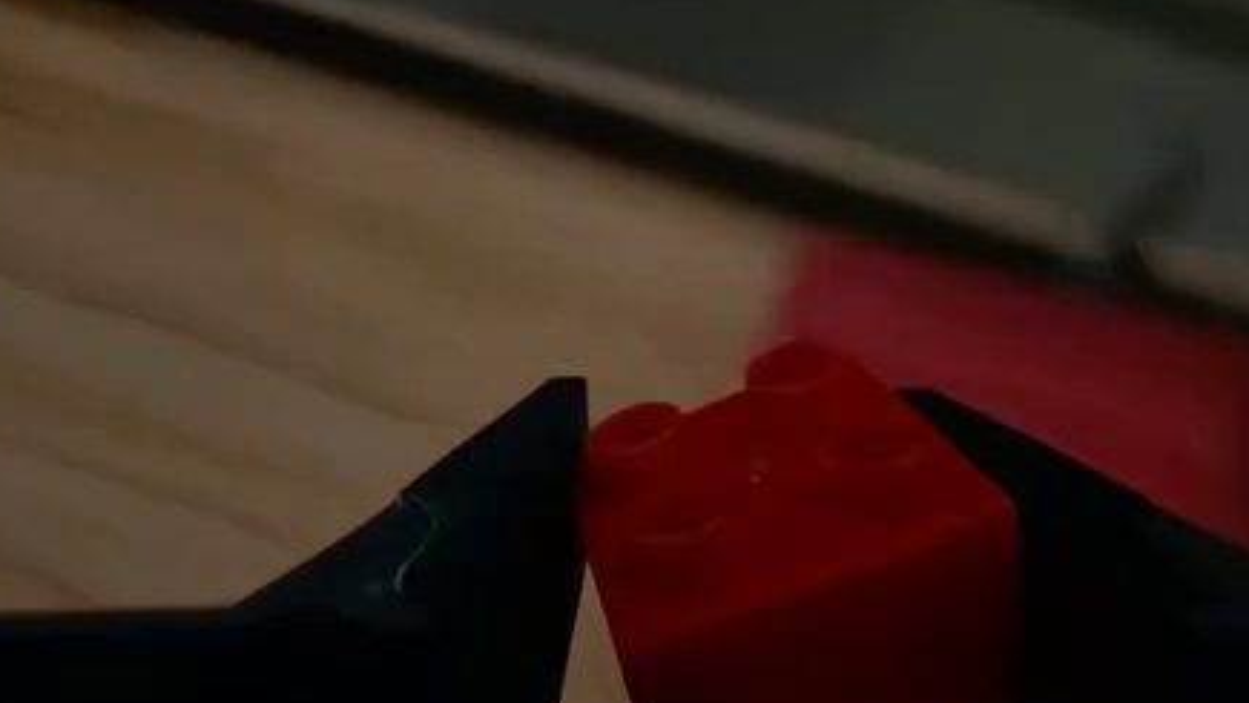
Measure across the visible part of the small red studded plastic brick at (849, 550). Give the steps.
Physical size ≈ 3.4 cm
Opposite edges: (611, 622), (1010, 503)
Size in the image = √((1010 − 611)² + (622 − 503)²) = 416 px
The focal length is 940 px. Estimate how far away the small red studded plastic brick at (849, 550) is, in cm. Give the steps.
Distance from the camera = focal length × physical size / size in the image = 940 × 3.4 / 416 = 7.7 cm
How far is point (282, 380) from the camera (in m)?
0.358
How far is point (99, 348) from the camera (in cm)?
36.2
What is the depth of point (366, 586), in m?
0.060
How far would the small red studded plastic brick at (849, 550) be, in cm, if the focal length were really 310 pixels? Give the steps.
Distance from the camera = focal length × physical size / size in the image = 310 × 3.4 / 416 = 2.5 cm
